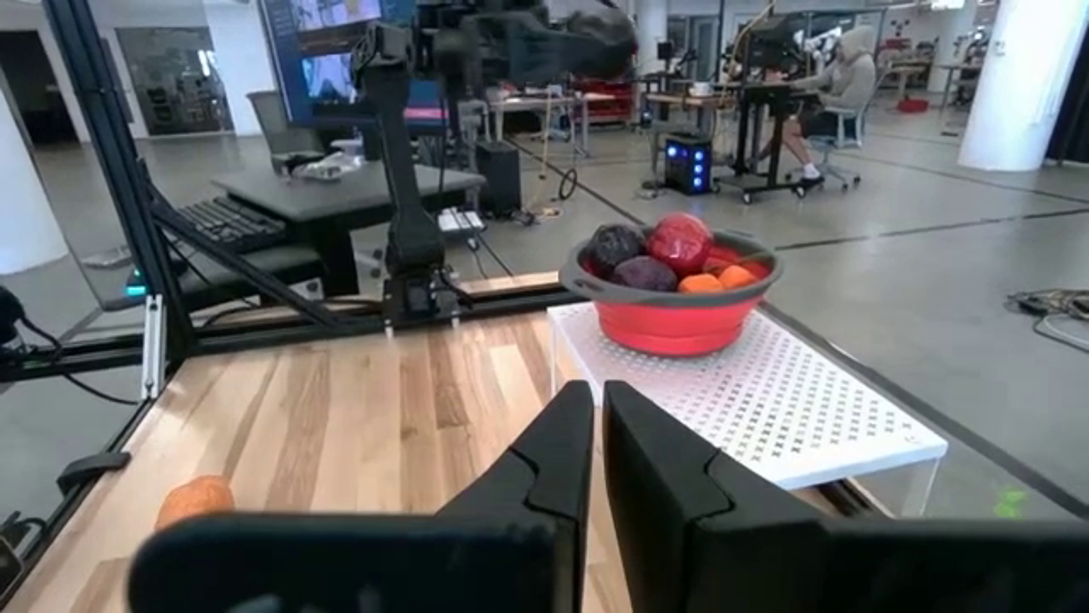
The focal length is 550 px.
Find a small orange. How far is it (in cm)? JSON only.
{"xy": [734, 274], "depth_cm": 50.1}
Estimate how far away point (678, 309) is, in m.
0.461
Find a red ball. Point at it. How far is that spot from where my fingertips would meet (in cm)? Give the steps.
Where the fingertips would meet: pixel (600, 400), depth ≈ 10.9 cm
Red ball: pixel (679, 242), depth ≈ 51.3 cm
Forward = object depth - fingertip depth = 51.3 - 10.9 = 40.4 cm
Right of the fingertips ≈ 11.3 cm
Down from the fingertips ≈ -7.8 cm
Total distance = sqrt(forward^2 + right^2 + down^2) = sqrt(40.4^2 + 11.3^2 + (-7.8)^2) = 42.7 cm
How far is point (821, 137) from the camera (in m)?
4.934
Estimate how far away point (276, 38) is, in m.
1.347
